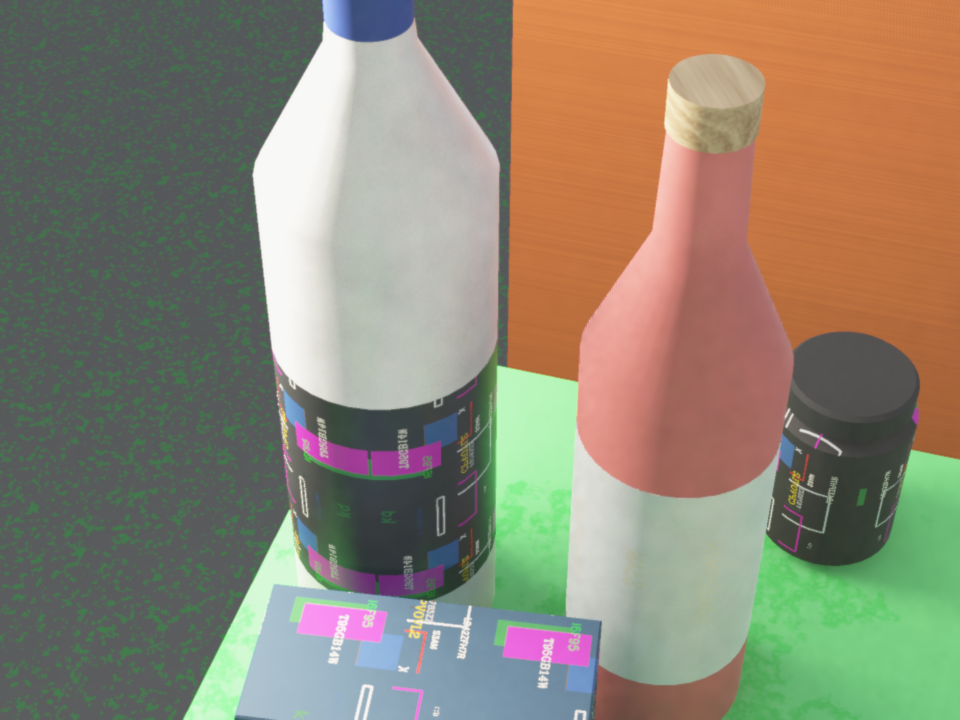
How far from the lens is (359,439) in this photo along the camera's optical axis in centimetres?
65.2

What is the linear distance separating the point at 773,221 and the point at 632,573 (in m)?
0.548

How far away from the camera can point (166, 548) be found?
1.889 meters

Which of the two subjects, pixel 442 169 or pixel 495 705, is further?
pixel 495 705

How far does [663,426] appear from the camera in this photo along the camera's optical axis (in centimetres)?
59.3

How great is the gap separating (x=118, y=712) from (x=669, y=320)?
50.42 inches

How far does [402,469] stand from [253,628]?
14.2 centimetres

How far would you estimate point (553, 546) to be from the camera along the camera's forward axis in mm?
796

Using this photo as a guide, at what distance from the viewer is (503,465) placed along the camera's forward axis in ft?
2.733

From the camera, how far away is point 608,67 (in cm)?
110.7

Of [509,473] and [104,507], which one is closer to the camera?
[509,473]

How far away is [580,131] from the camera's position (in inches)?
45.16

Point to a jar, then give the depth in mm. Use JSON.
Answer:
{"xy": [843, 448], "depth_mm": 732}

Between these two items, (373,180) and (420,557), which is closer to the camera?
(373,180)

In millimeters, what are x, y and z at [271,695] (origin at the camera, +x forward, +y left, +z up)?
(640, 77, -124)

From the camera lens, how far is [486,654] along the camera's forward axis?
65.3 centimetres

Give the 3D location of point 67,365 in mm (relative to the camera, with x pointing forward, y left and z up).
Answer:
(2102, 501, -7)

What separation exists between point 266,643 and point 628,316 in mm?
192
